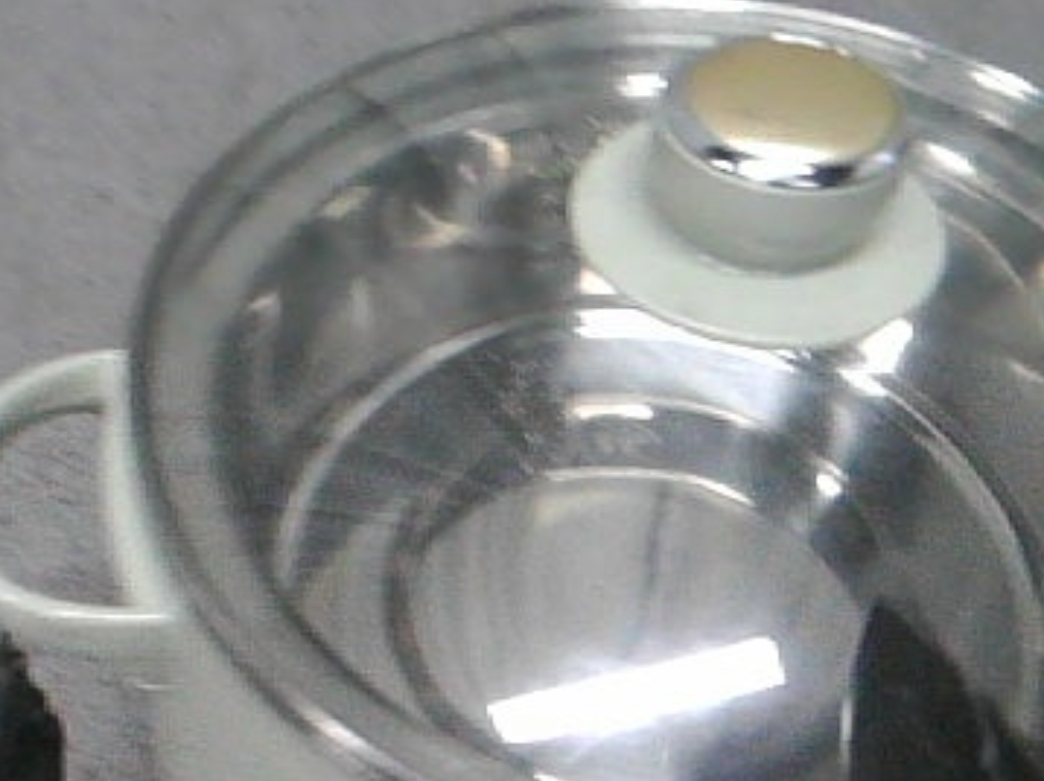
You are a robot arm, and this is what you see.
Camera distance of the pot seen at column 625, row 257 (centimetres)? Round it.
About 26 cm.

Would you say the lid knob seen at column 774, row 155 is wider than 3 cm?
Yes

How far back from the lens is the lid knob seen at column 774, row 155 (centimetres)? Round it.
Estimated at 24 cm.

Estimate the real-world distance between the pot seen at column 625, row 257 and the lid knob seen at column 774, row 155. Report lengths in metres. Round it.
I'd say 0.03 m.

